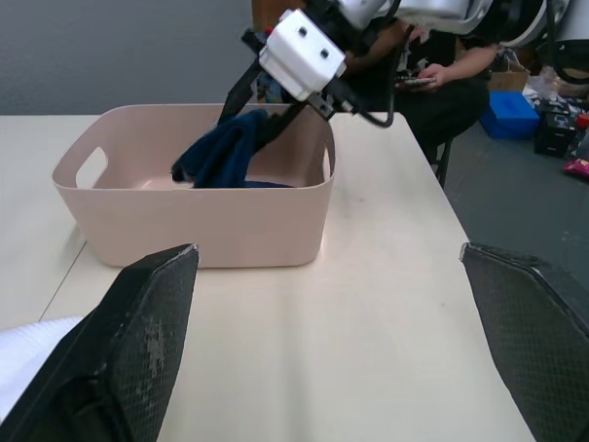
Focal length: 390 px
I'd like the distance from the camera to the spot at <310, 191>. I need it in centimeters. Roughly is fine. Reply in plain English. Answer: Looking through the camera, the spot at <310, 191> is about 29 centimeters away.
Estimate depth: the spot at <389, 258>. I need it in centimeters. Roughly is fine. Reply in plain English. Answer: The camera is separated from the spot at <389, 258> by 37 centimeters.
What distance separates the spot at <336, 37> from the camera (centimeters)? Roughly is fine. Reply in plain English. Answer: The camera sees the spot at <336, 37> at a depth of 28 centimeters.
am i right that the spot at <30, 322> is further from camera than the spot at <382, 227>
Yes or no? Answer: No.
